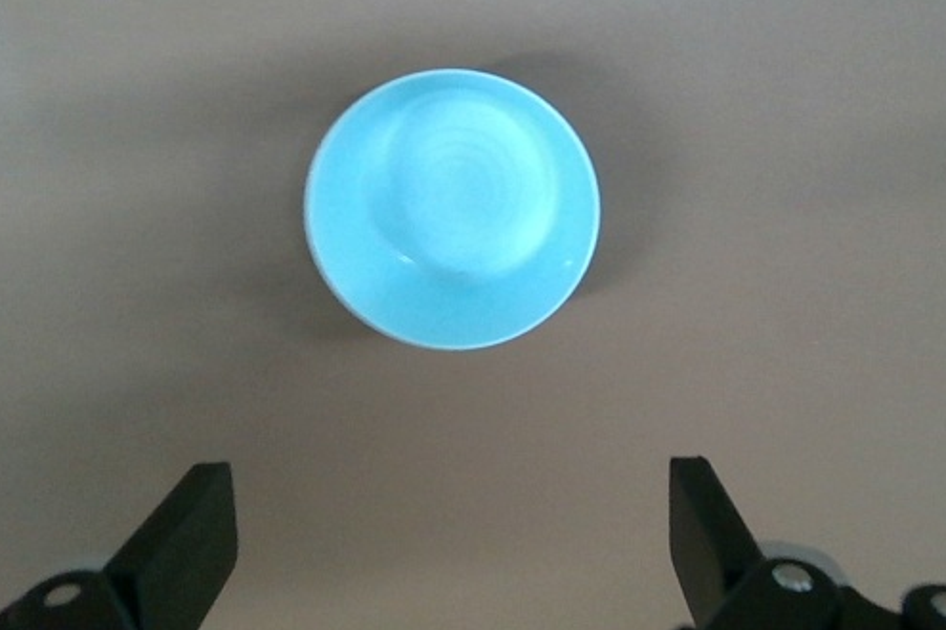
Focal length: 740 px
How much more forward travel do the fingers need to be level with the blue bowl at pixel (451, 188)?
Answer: 0.190 metres.
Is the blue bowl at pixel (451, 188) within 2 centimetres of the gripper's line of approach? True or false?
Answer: False.
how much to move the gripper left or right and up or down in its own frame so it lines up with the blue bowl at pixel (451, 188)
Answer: 0.011 metres left and 0.046 metres up.
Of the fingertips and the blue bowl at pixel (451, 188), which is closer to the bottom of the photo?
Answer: The fingertips.
